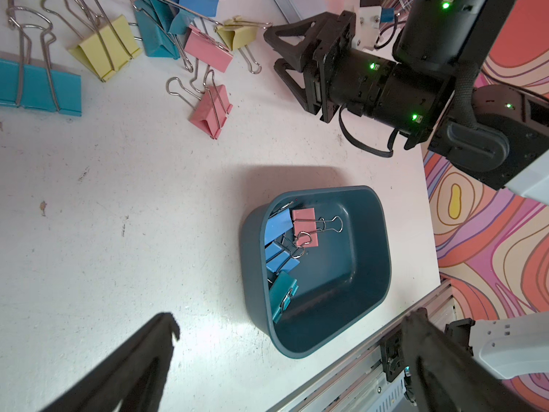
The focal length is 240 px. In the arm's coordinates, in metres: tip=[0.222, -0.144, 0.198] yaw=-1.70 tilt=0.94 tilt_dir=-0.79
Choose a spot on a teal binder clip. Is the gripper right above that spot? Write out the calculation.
Teal binder clip: pixel (27, 86)
Going straight down, the gripper lands at: (160, 281)
Gap right in the picture: about -0.111 m
Gap up in the picture: about 0.139 m
Picture right, in the arm's axes = (cos(yaw), sin(yaw)) = (cos(-1.70), sin(-1.70)) = (-0.129, -0.992)
Picture up, in the arm's axes = (-sin(yaw), cos(yaw)) = (0.992, -0.129)
Move = gap right * picture right + gap up * picture up = -0.111 * (-0.129, -0.992) + 0.139 * (0.992, -0.129) = (0.152, 0.092) m
Target = tip + move = (0.222, -0.144) + (0.152, 0.092) = (0.374, -0.052) m
Distance to move = sqrt(0.152^2 + 0.092^2) = 0.178 m
Lined up (within 0.02 m)? 0.178 >= 0.02, so no
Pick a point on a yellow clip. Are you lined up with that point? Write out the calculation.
Yellow clip: pixel (238, 35)
Going straight down, the gripper lands at: (160, 281)
Gap right in the picture: about 0.055 m
Gap up in the picture: about 0.276 m
Picture right, in the arm's axes = (cos(yaw), sin(yaw)) = (cos(-1.70), sin(-1.70)) = (-0.129, -0.992)
Picture up, in the arm's axes = (-sin(yaw), cos(yaw)) = (0.992, -0.129)
Move = gap right * picture right + gap up * picture up = 0.055 * (-0.129, -0.992) + 0.276 * (0.992, -0.129) = (0.267, -0.090) m
Target = tip + move = (0.222, -0.144) + (0.267, -0.090) = (0.489, -0.234) m
Distance to move = sqrt(0.267^2 + (-0.090)^2) = 0.282 m
Lined up (within 0.02 m)? 0.282 >= 0.02, so no
